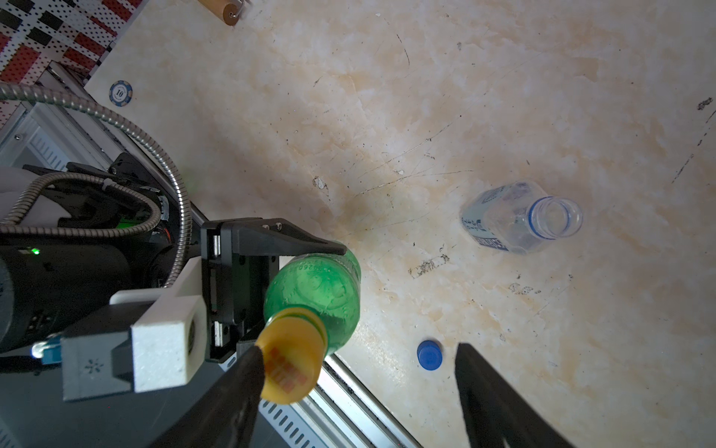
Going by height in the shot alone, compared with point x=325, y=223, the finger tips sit lower.
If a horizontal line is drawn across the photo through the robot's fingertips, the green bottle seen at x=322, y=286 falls above it.
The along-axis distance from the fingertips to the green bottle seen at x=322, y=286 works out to 6 centimetres.
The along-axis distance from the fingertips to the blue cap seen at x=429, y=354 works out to 16 centimetres.
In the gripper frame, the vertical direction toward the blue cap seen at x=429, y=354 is down.
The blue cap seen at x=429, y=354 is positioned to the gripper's right.
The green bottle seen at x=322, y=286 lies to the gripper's left.
